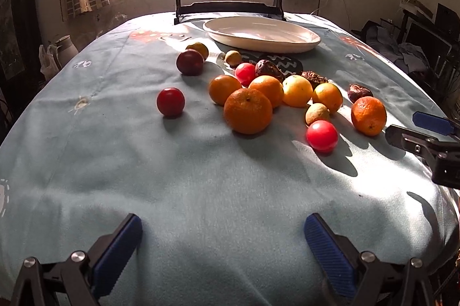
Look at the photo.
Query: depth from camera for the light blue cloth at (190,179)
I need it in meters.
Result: about 0.154 meters
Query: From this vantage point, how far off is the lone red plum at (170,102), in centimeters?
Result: about 19.3 centimeters
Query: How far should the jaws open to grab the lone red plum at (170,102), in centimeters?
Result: about 3.0 centimeters
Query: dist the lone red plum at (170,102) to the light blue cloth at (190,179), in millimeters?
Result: about 86 millimeters
